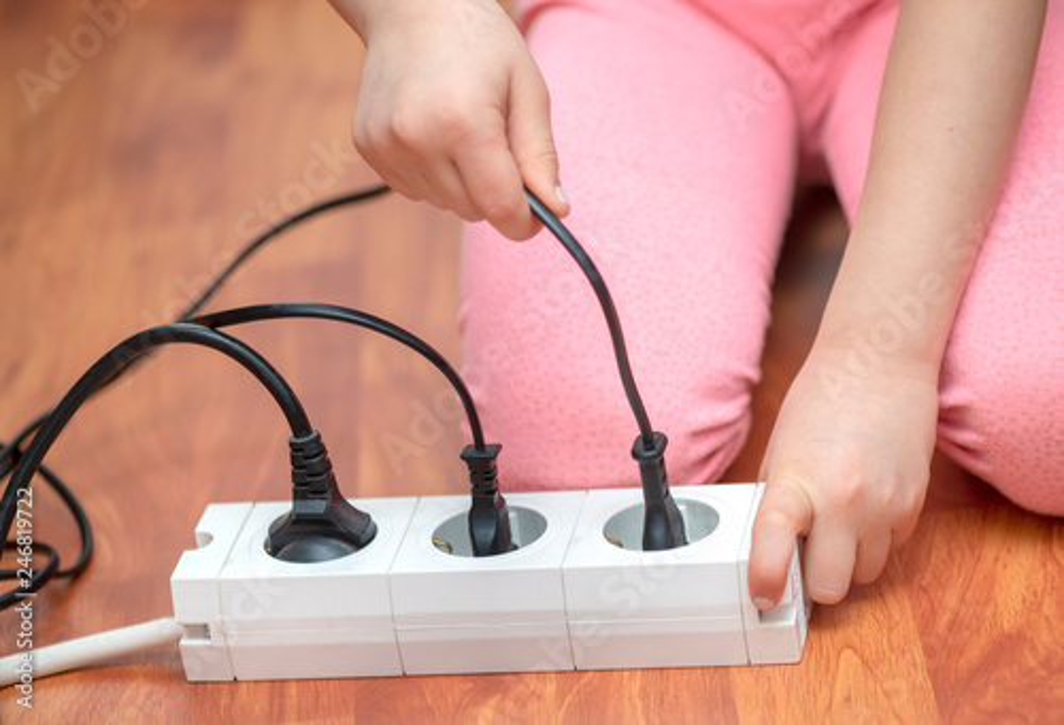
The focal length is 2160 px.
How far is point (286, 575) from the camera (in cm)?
71.0
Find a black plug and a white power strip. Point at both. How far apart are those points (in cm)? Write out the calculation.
Black plug: pixel (318, 511), depth ≈ 71.2 cm
White power strip: pixel (484, 594), depth ≈ 70.3 cm
Gap in the image plane ≈ 6.1 cm
Depth gap = 71.2 − 70.3 = 0.9 cm
Distance = √(gap in the image plane² + depth gap²) = √(6.1² + 0.9²) = 6.2 cm
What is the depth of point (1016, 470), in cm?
76.2
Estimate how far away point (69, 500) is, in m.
0.854
